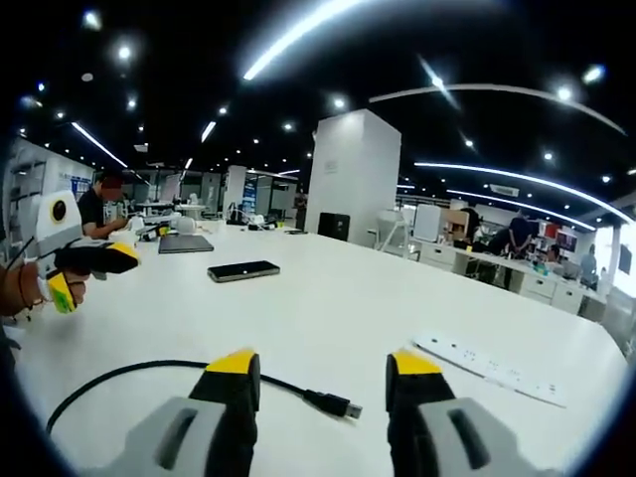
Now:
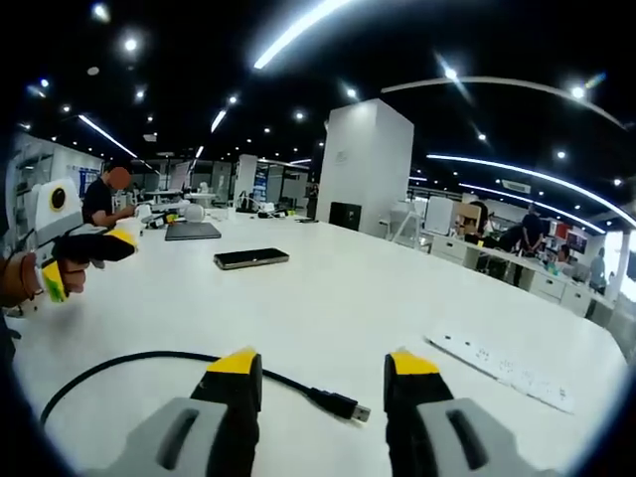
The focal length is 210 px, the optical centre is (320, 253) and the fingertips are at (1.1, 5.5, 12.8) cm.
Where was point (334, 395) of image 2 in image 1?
[328, 395]
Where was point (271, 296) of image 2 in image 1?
[264, 307]
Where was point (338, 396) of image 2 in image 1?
[331, 396]
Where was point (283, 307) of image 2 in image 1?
[276, 317]
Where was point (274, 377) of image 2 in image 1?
[270, 380]
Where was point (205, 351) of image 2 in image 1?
[202, 359]
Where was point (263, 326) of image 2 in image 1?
[258, 334]
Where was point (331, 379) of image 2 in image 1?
[325, 380]
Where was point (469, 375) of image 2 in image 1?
[455, 374]
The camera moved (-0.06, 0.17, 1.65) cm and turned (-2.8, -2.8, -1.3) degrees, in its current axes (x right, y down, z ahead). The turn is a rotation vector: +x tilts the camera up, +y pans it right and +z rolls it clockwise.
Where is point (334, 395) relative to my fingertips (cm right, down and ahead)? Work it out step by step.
In image 1: (328, 395)
Lens distortion: too large to triangulate
Depth: about 13.8 cm
Right of the camera: about 1.1 cm
Down from the camera: about 11.1 cm
From the fingertips = (right, down, depth) - fingertips = (1.1, 11.1, 13.8) - (1.1, 5.5, 12.8) = (0.0, 5.6, 1.0) cm
If I closed now, would that point be between the fingertips? no
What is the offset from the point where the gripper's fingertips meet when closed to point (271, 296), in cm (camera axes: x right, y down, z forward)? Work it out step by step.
In image 1: (264, 307)
Lens distortion: small
Corrected for the turn = (264, 307) rotated by (2.8, 2.8, 1.3) degrees = (274, 294)
Shift in x = 274 - 271 = 3 px, too small to triangulate
Depth: about 31.6 cm
Right of the camera: about -7.5 cm
Down from the camera: about 6.6 cm
From the fingertips = (right, down, depth) - fingertips = (-7.5, 6.6, 31.6) - (1.1, 5.5, 12.8) = (-8.6, 1.1, 18.8) cm
If I closed now, would that point be between the fingertips? no
